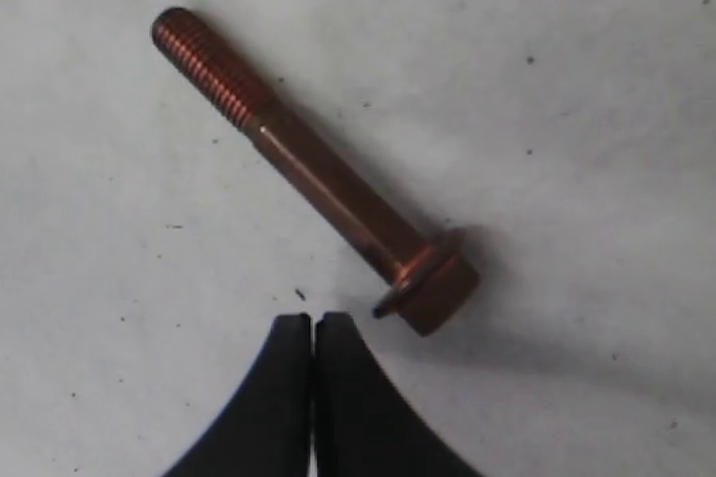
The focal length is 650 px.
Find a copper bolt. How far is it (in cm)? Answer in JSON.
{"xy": [313, 172], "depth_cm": 11.0}
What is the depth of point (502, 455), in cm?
12.4
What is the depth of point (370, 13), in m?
0.11
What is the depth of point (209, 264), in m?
0.14
